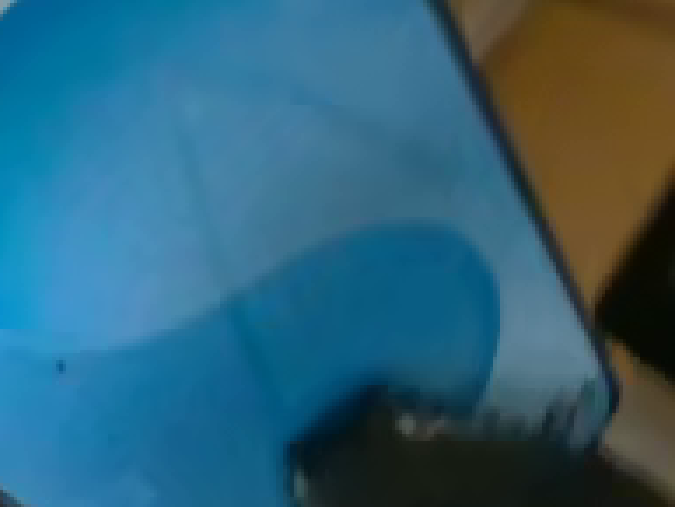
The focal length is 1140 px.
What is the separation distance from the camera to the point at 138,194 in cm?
11.2

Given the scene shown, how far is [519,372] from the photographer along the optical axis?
0.582 feet

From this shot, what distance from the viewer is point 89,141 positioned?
105 millimetres

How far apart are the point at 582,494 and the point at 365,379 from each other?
0.147ft

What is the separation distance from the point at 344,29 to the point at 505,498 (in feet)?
0.270

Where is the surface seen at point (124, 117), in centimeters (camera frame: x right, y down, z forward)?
(-2.0, -1.3, 10.6)

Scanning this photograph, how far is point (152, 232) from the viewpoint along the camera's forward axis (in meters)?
0.116

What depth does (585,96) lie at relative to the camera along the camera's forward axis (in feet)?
2.615

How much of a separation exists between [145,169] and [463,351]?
0.069m

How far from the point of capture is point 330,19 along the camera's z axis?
0.117 m

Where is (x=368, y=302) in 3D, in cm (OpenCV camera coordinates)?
(0.3, 0.6, 14.5)

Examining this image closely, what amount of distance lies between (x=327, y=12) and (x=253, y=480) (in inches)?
2.56

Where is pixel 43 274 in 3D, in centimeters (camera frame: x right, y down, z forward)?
(-2.9, 0.2, 10.9)

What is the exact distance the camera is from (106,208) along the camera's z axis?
0.362 feet

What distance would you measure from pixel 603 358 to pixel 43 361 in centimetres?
10.6

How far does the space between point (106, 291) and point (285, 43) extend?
0.101ft

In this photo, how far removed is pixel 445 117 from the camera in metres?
0.135

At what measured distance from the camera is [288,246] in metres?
0.130
